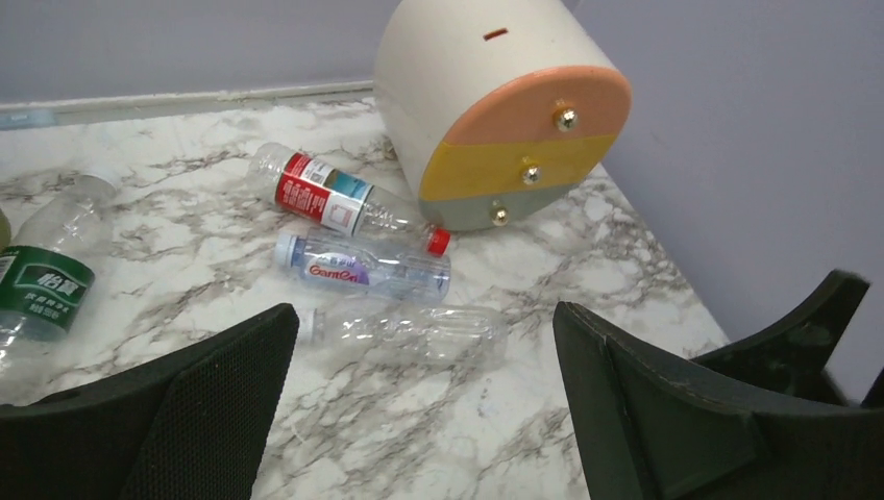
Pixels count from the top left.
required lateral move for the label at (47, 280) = left
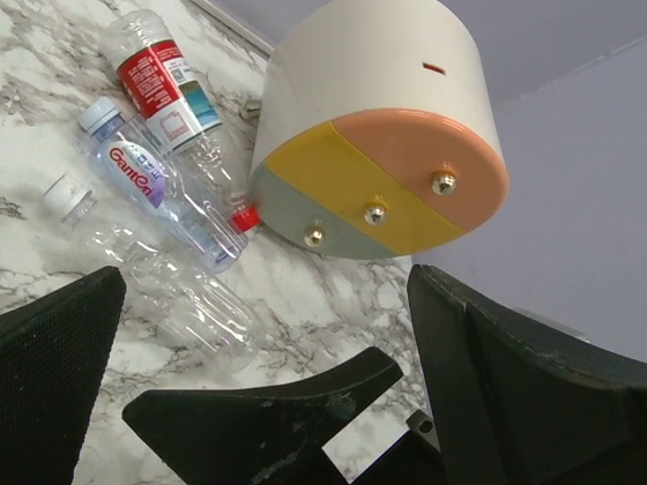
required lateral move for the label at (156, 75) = left
